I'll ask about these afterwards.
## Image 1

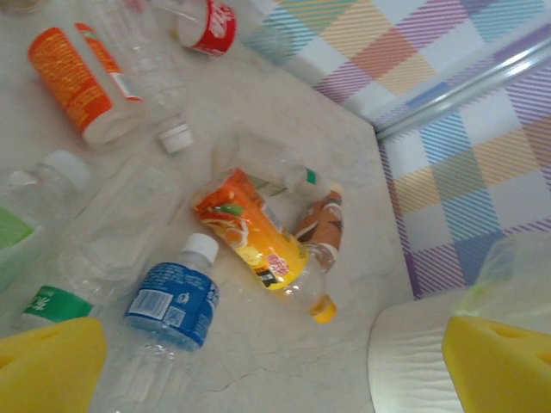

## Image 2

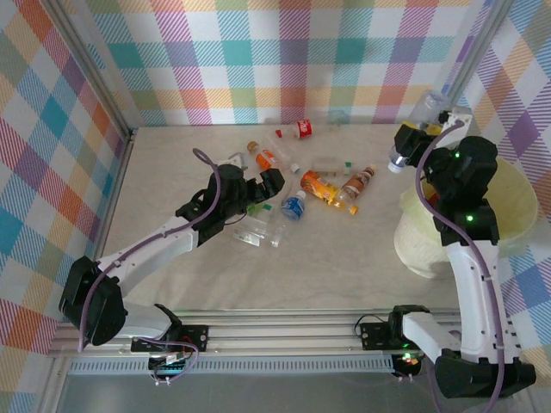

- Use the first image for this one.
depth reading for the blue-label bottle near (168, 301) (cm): 24
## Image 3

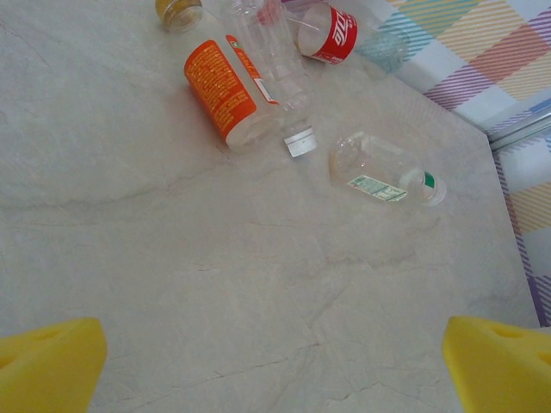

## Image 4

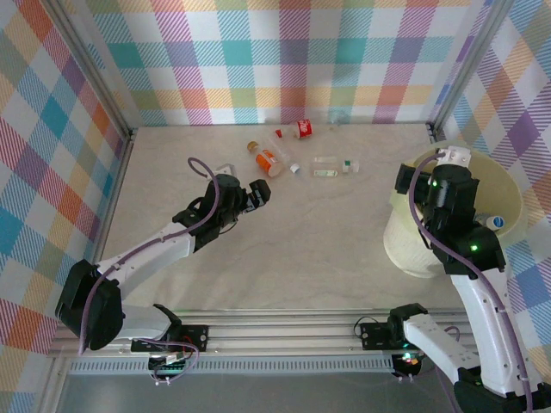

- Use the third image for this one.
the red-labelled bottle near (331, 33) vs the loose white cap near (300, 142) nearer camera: loose white cap
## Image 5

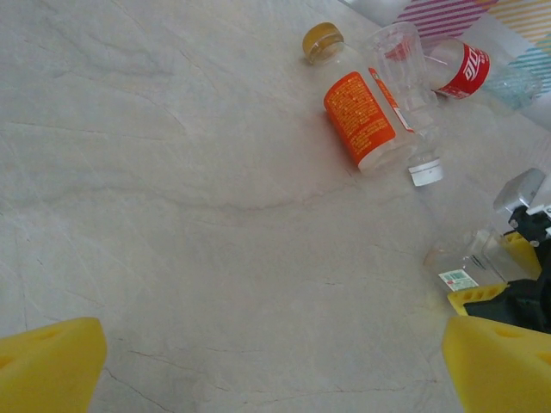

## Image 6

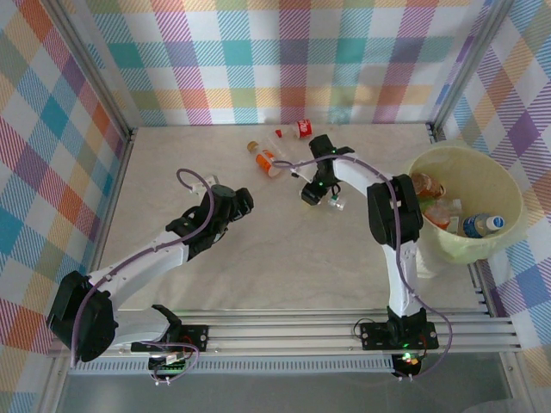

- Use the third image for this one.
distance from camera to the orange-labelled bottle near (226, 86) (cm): 28
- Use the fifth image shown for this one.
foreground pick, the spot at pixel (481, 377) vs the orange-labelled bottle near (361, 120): spot at pixel (481, 377)
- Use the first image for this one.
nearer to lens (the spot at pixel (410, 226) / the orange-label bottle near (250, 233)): orange-label bottle near (250, 233)
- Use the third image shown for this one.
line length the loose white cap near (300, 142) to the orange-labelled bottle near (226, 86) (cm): 10
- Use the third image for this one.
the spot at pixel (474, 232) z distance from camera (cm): 54
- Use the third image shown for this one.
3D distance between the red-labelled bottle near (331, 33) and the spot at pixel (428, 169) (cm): 26
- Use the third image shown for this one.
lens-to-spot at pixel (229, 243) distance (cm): 29
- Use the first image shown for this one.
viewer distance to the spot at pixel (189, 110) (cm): 40
